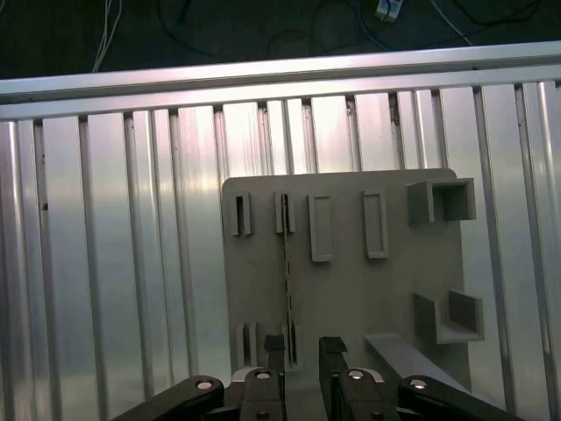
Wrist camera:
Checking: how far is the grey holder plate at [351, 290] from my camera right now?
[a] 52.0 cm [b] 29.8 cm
[b]
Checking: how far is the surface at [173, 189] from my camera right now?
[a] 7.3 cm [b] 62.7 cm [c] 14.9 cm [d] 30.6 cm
[d]
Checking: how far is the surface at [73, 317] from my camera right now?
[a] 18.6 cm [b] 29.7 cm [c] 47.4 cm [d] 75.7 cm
[b]
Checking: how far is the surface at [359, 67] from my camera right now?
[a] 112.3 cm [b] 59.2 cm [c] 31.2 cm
[c]
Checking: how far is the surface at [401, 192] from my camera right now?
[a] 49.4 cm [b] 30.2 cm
[b]
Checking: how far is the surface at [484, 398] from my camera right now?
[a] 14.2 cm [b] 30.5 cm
[b]
